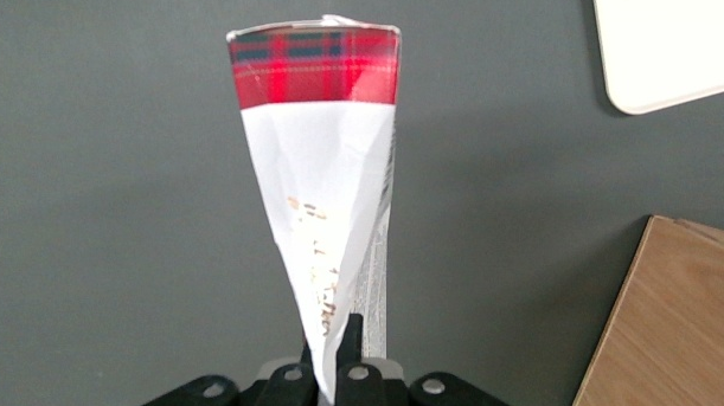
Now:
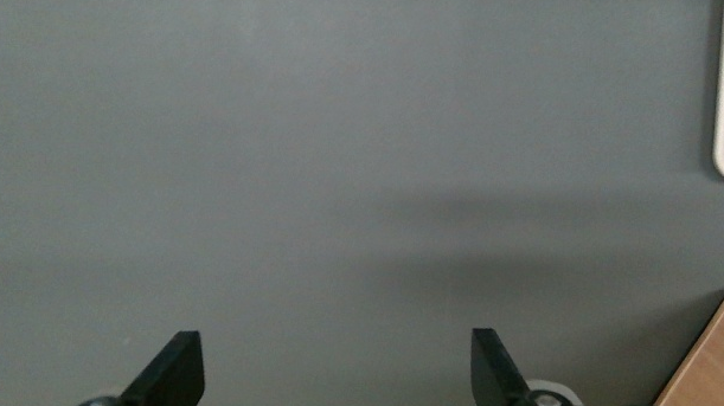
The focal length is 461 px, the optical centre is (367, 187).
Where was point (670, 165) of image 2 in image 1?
[570, 110]
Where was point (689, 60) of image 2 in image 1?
[566, 7]
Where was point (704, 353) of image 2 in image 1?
[635, 279]
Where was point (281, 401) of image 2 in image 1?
hidden
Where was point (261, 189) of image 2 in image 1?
[190, 208]
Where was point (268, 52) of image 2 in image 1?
[165, 77]
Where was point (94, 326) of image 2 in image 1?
[66, 364]
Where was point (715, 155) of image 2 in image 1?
[609, 93]
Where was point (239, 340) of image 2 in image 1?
[204, 351]
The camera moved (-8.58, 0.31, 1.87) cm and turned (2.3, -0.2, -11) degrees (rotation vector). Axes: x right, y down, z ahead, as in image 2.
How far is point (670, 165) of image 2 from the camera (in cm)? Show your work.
Match in image 1: (570, 110)
Lens distortion: small
Without the rotation = (570, 110) rotated by (-2.3, 0.2, 11) degrees = (580, 169)
Shift in x = 580 − 670 = -90 px
Pixels from centre = 580 − 367 = 213 px
Depth = (focal length × move right − pixels from centre × move ahead) / shift = (461 × (-8.58) − 213 × 1.87) / (-90) = (-3955.38 − 398.31) / (-90) = -4353.69 / (-90) = 48.4 cm
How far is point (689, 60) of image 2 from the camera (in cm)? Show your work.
Match in image 1: (566, 7)
Lens distortion: small
Without the rotation = (566, 7) rotated by (-2.3, 0.2, 11) degrees = (594, 68)
Shift in x = 594 − 689 = -95 px
Pixels from centre = 594 − 367 = 227 px
Depth = (focal length × move right − pixels from centre × move ahead) / shift = (461 × (-8.58) − 227 × 1.87) / (-95) = (-3955.38 − 424.49) / (-95) = -4379.87 / (-95) = 46.1 cm
